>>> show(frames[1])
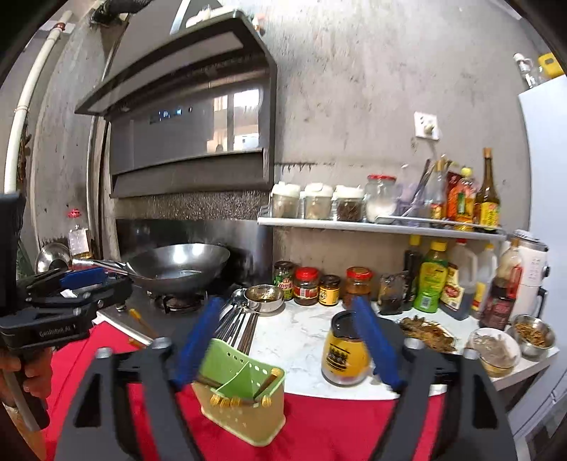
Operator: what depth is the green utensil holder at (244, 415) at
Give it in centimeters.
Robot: Roughly 21.0 cm from the viewpoint.
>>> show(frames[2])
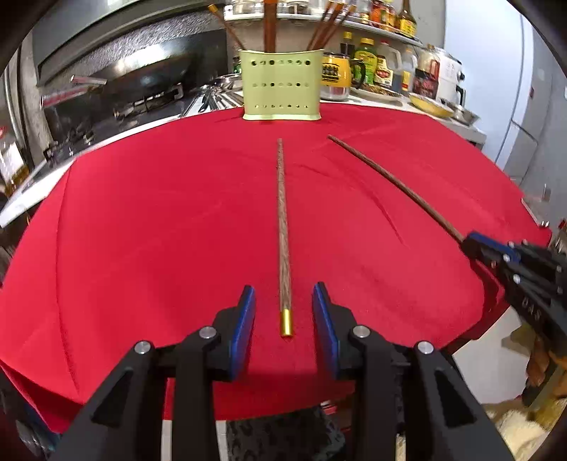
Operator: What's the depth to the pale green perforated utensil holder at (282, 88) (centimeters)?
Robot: 30.3 cm.
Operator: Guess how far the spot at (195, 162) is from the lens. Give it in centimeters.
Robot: Maybe 24.7 cm.
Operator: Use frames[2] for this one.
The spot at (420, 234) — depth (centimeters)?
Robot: Approximately 16.7 cm.
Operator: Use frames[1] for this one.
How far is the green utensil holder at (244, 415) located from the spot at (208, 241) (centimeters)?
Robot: That's roughly 69.4 cm.
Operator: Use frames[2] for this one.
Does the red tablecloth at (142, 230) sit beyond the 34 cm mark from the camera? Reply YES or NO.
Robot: NO
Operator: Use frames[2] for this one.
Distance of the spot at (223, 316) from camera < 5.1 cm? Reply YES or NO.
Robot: NO
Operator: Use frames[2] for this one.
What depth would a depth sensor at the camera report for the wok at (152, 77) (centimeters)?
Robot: Its depth is about 37.5 cm.
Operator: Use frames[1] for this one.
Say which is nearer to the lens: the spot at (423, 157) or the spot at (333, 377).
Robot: I'd say the spot at (333, 377).
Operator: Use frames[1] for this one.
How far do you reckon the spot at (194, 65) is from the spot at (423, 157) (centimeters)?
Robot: ~82.1 cm
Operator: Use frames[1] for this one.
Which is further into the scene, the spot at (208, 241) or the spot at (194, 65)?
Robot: The more distant is the spot at (208, 241).
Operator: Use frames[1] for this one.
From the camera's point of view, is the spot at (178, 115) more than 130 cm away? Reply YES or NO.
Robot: NO
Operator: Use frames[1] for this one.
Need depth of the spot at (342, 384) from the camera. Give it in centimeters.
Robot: Maybe 35.9 cm.
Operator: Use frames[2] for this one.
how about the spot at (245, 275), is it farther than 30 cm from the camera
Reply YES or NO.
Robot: NO
